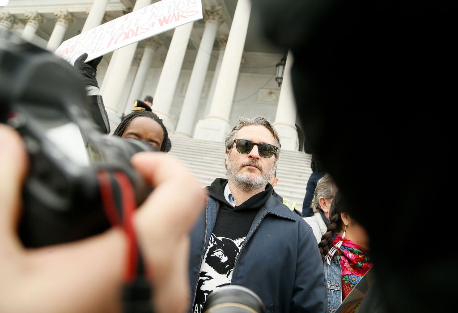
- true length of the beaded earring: 137 millimeters
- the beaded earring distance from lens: 1195 millimeters
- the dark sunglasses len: 157 millimeters
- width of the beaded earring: 20 millimeters
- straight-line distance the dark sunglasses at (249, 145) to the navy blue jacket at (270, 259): 449 millimeters
